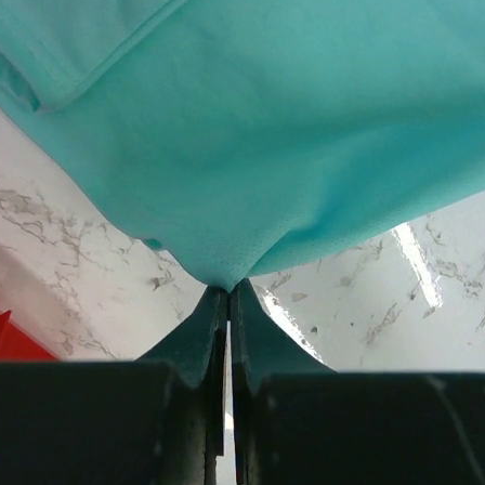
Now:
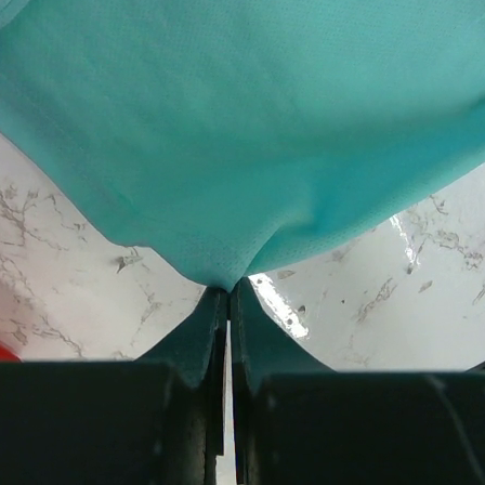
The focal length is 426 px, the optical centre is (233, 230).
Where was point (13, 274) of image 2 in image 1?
[67, 290]
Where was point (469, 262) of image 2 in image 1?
[469, 290]
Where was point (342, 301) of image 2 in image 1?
[351, 324]
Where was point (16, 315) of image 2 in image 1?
[66, 327]
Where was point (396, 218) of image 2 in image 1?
[398, 246]
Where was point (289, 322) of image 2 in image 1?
[303, 341]
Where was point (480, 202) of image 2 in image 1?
[474, 235]
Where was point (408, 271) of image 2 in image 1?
[411, 297]
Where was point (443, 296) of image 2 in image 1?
[446, 322]
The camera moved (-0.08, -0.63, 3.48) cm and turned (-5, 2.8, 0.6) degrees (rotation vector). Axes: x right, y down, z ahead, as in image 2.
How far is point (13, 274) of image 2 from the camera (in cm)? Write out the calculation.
Match in image 1: (67, 290)
Lens distortion: small
Without the rotation = (67, 290) rotated by (5, -2.8, -0.6) degrees = (45, 255)
Shift in x = 45 - 13 = 32 px
Pixels from centre = 45 - 233 = -188 px
Depth = (focal length * move right - pixels from centre * move ahead) / shift = (426 * (-0.08) - (-188) * 3.48) / 32 = (-34.08 - (-654.24)) / 32 = 620.16 / 32 = 19.4 cm
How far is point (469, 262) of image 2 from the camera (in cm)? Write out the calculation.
Match in image 1: (469, 290)
Lens distortion: small
Without the rotation = (469, 290) rotated by (5, -2.8, -0.6) degrees = (441, 249)
Shift in x = 441 - 469 = -28 px
Pixels from centre = 441 - 233 = 208 px
Depth = (focal length * move right - pixels from centre * move ahead) / shift = (426 * (-0.08) - 208 * 3.48) / (-28) = (-34.08 - 723.84) / (-28) = -757.92 / (-28) = 27.1 cm
